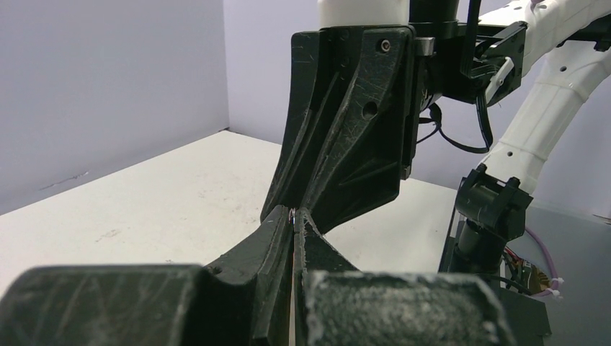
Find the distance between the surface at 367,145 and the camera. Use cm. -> 17.5 cm.
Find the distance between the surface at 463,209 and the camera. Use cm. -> 45.3 cm.
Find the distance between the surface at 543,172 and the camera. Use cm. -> 66.7 cm.
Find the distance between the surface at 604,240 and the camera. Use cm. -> 57.1 cm.
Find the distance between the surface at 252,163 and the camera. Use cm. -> 78.9 cm.
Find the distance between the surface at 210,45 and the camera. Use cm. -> 90.0 cm.
